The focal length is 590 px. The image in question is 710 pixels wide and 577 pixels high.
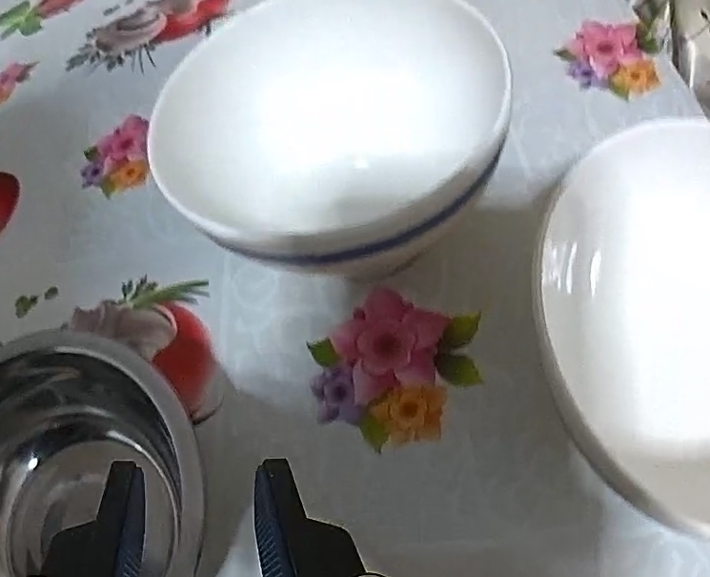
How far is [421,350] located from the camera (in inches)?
7.63

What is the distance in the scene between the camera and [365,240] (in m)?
0.14

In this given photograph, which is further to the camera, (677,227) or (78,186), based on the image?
(78,186)

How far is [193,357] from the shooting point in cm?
20.9

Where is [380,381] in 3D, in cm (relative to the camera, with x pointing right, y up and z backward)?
(0.9, -3.0, -19.1)

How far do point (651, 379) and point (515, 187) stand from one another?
0.09 m

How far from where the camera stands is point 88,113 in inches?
11.94

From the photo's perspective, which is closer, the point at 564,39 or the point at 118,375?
the point at 118,375

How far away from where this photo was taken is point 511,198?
217 mm

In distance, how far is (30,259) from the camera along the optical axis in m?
0.25

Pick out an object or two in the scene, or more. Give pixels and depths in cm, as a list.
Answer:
- steel bowl (50,488): 18.7 cm

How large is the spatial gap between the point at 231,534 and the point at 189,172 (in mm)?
115

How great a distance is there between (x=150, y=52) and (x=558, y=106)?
0.777 feet

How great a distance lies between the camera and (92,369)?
17.2 centimetres

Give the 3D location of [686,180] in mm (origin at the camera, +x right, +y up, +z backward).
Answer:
(97, 31, -147)

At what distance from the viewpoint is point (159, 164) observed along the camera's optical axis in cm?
16.3

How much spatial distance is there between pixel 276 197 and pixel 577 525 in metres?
0.15

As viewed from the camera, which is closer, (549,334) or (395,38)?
(549,334)
